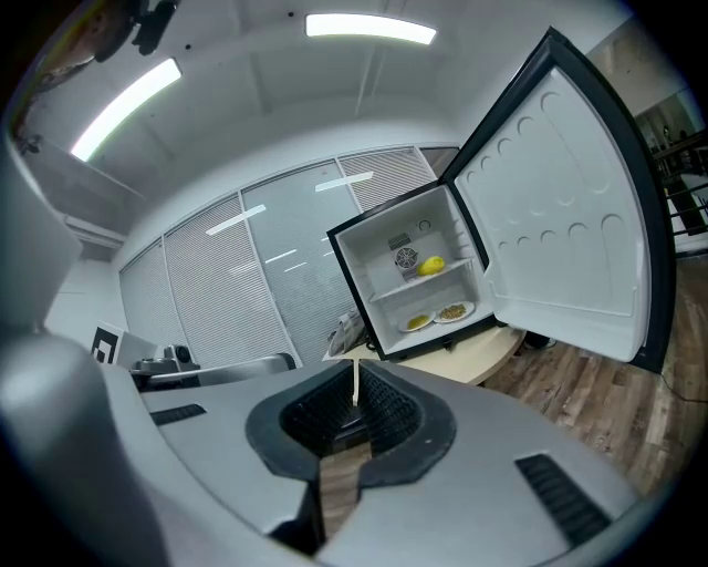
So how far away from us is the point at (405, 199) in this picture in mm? 451
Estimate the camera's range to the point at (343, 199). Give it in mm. 1624
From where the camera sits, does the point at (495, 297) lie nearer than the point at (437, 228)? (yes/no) Yes.
